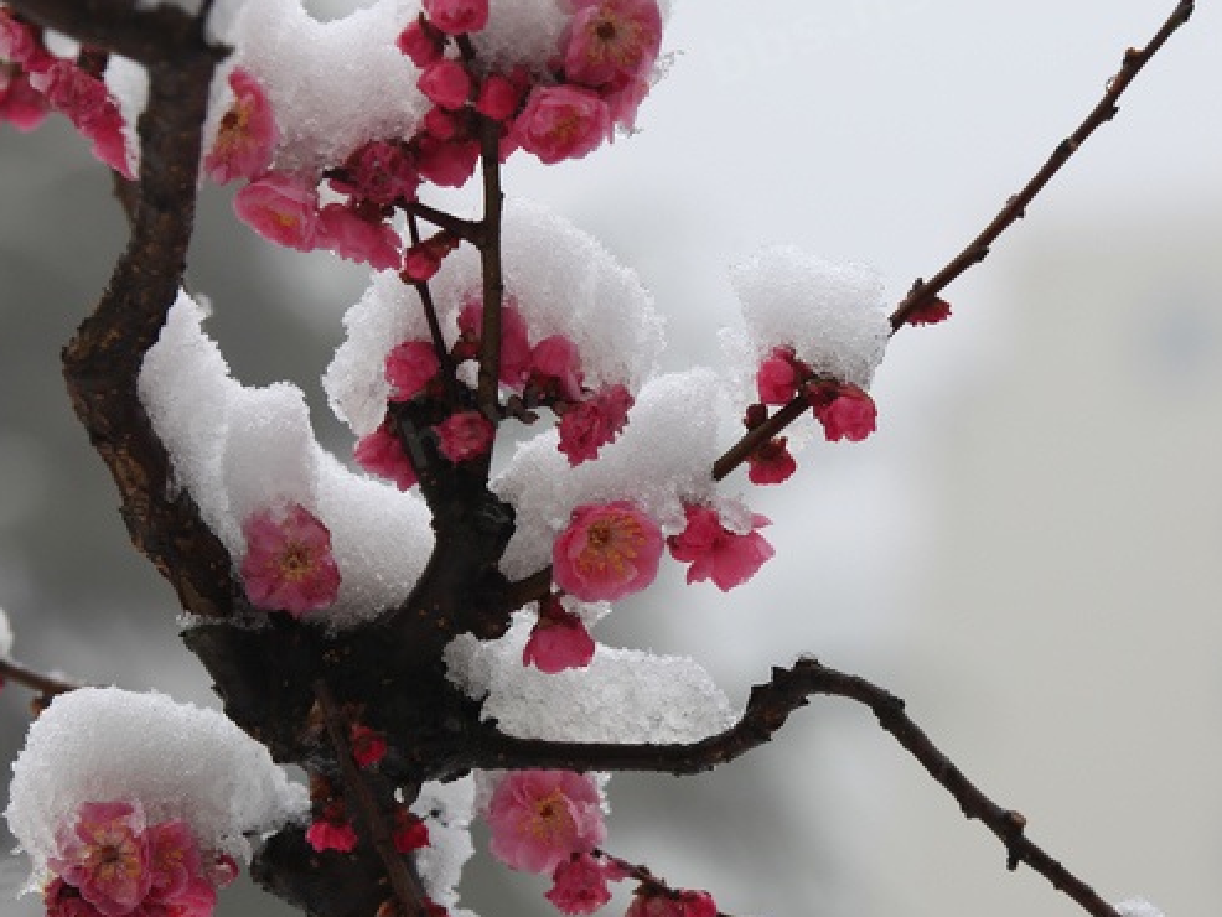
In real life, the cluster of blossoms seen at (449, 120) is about 0.089 meters long.
